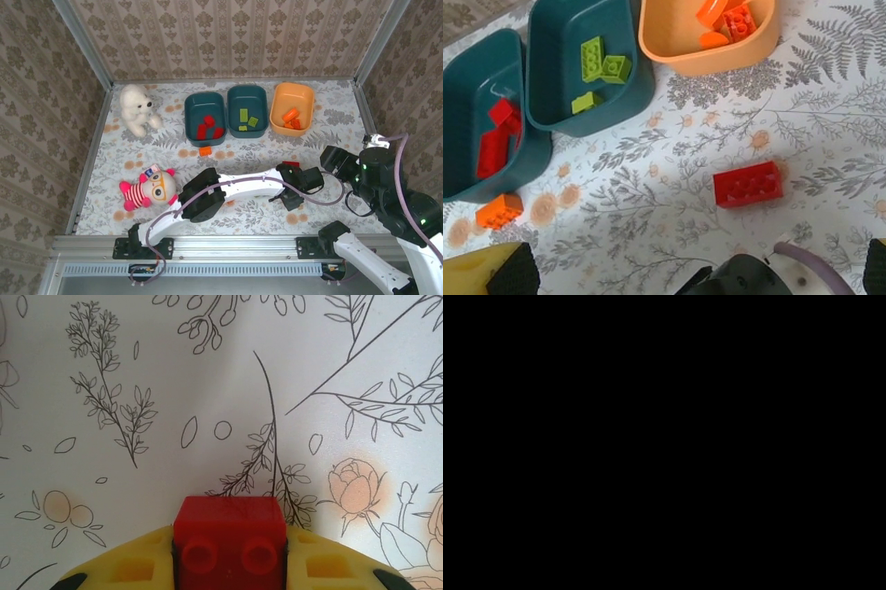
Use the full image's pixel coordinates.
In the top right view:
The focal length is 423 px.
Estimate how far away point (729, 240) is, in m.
0.42
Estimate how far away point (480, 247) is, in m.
0.55
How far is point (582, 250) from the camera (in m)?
0.48
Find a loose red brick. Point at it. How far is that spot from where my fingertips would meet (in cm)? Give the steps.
Where the fingertips would meet: pixel (701, 260), depth ≈ 9.3 cm
Loose red brick: pixel (748, 183), depth ≈ 41.4 cm
Ahead = object depth - fingertip depth = 41.4 - 9.3 = 32.1 cm
Right of the fingertips ≈ 5.0 cm
Down from the fingertips ≈ 4.7 cm
Total distance = √(ahead² + right² + down²) = √(32.1² + 5.0² + 4.7²) = 32.8 cm
